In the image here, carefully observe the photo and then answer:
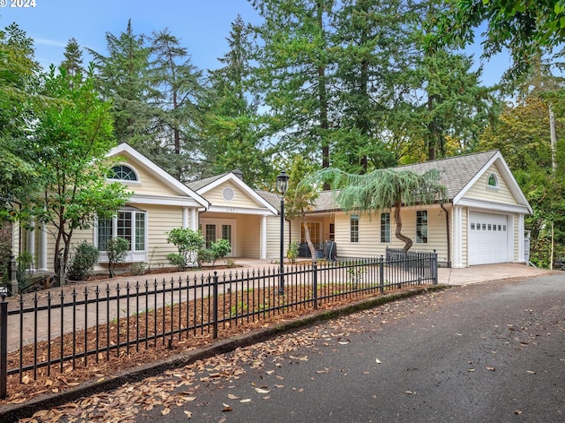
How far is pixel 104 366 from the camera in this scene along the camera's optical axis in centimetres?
404

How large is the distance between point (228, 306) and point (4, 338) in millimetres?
3873

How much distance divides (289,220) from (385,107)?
1530cm

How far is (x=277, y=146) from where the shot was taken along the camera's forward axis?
97.6 feet

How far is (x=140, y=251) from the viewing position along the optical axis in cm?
1360

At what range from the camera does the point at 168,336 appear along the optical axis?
517cm

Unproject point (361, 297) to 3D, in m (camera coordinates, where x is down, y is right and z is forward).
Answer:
(1.87, 1.73, 7.91)

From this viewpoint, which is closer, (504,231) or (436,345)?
(436,345)

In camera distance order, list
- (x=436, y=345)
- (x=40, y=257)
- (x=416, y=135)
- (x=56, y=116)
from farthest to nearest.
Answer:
(x=416, y=135) > (x=40, y=257) > (x=56, y=116) > (x=436, y=345)

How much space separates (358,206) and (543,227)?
11.6m

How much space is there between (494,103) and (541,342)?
2432cm

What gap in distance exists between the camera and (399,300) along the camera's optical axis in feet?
27.2

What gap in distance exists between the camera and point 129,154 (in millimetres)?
13244

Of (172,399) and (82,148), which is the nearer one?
(172,399)

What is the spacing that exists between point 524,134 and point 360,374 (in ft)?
90.7

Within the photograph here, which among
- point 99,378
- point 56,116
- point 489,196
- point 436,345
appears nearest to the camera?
point 99,378

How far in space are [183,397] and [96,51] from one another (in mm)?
31967

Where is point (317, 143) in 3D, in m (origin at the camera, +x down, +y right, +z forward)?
(-5.44, 2.84, 28.99)

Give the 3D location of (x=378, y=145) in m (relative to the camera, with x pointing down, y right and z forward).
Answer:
(-4.88, 7.13, 26.74)

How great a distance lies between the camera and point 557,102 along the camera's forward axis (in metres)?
18.9

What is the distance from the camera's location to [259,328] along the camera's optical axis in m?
5.54

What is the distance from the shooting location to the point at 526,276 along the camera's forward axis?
12843 millimetres

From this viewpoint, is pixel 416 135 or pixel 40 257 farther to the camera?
pixel 416 135
